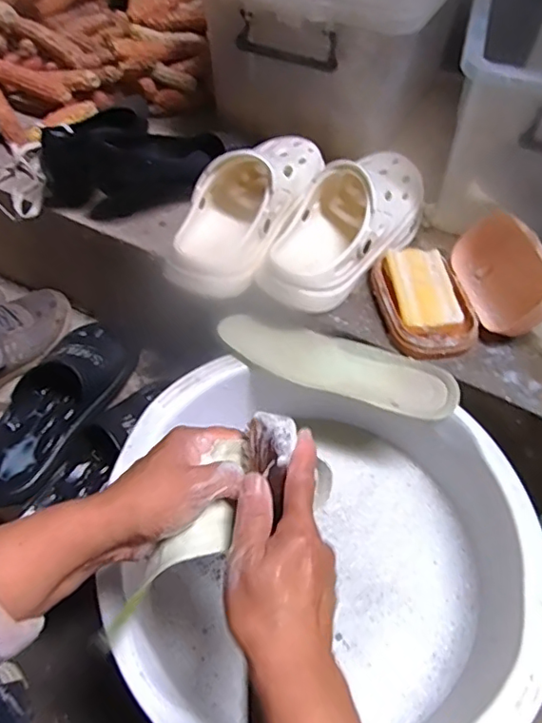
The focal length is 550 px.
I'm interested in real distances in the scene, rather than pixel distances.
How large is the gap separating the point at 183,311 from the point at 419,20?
0.528 m

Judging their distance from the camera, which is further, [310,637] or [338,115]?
[338,115]

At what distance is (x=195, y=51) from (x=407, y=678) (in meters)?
0.849

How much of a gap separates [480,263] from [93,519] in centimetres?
52.4

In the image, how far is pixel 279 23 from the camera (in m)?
0.641

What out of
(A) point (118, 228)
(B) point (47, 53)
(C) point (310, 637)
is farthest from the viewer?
(B) point (47, 53)

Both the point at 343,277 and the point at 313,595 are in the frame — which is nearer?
the point at 313,595

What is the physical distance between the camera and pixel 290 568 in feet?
1.119

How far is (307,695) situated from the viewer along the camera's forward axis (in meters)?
0.306

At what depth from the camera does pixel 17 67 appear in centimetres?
81.2

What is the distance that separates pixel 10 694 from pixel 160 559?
10.8 cm

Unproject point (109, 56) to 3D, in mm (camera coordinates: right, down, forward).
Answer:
(-242, -457, 831)

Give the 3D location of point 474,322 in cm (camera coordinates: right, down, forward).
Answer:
(21.6, -4.2, 59.0)

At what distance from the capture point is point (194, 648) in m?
0.507

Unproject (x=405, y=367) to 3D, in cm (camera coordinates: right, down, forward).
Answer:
(14.2, 0.7, 58.7)

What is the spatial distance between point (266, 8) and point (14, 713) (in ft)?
2.286

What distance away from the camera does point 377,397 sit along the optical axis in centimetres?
56.2

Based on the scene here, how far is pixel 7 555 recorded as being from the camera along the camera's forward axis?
1.079ft

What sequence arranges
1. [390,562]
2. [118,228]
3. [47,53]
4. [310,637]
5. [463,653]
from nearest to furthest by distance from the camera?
[310,637], [463,653], [390,562], [118,228], [47,53]

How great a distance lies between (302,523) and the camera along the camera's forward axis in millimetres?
361

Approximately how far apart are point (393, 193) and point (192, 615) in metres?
0.505

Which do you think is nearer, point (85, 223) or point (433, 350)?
point (433, 350)

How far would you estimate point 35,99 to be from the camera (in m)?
0.820
